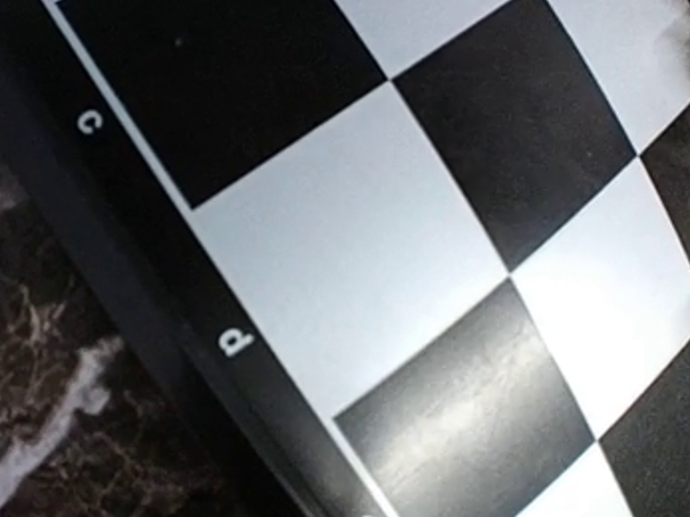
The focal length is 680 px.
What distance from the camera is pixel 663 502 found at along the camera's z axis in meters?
0.106

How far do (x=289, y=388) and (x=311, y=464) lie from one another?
0.42 inches

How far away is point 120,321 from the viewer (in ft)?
0.257

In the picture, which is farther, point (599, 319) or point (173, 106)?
point (599, 319)

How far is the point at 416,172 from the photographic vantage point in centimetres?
9.0

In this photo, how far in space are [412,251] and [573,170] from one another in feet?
0.097

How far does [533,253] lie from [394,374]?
27 mm

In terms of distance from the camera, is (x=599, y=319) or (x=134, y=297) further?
(x=599, y=319)

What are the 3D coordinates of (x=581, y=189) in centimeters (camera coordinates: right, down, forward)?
(3.6, -1.0, 9.9)

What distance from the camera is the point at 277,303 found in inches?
3.29

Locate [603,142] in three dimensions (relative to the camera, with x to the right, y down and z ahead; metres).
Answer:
(0.041, -0.017, 0.101)

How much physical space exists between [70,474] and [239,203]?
0.048 m

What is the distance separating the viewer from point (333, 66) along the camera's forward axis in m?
0.086

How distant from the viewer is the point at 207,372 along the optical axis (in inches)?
3.18

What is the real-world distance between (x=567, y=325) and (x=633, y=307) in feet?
0.045

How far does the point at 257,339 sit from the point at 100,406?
29mm

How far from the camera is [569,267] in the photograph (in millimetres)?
98

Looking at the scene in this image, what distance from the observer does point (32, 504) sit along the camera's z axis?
0.089m

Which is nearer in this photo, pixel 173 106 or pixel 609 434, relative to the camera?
pixel 173 106

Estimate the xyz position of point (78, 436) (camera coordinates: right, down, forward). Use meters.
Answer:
(-0.038, 0.027, 0.092)

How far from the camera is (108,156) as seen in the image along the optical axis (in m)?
0.077
